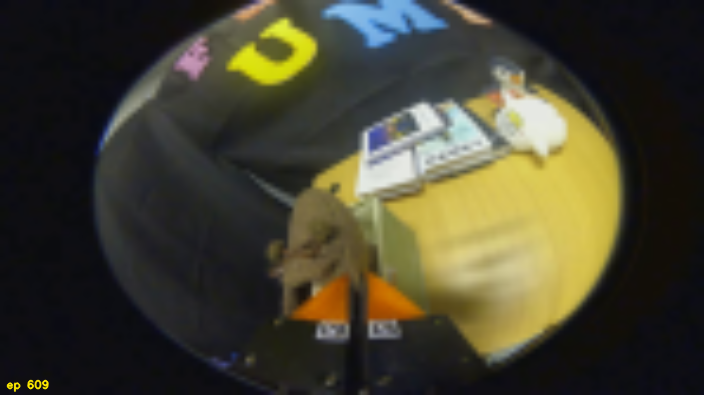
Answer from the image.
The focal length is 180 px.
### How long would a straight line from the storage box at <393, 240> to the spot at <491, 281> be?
20.4 cm

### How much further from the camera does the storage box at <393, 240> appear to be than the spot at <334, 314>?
17.3 cm

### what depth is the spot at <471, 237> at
28.7 cm

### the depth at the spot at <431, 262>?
31.8 cm

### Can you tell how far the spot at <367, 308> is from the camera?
9.1 cm

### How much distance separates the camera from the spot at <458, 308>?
23.5 cm

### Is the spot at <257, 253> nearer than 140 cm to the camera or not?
yes

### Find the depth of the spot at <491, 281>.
22.1 cm

